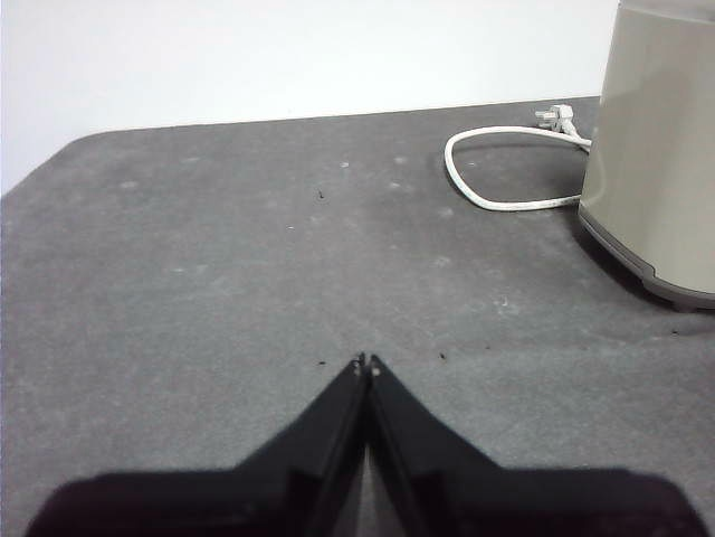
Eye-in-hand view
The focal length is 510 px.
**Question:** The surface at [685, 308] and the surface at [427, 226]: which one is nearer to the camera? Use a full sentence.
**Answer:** When the surface at [685, 308] and the surface at [427, 226] are compared by distance to the camera, the closer is the surface at [685, 308].

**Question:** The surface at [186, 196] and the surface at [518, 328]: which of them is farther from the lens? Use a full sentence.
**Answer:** Given the surface at [186, 196] and the surface at [518, 328], the farther one from the lens is the surface at [186, 196].

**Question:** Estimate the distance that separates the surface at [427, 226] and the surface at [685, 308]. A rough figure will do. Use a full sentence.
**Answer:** The distance of the surface at [427, 226] from the surface at [685, 308] is about 20cm.

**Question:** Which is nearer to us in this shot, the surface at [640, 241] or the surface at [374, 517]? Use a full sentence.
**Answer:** In the depth comparison of the surface at [640, 241] and the surface at [374, 517], the closer one is the surface at [374, 517].

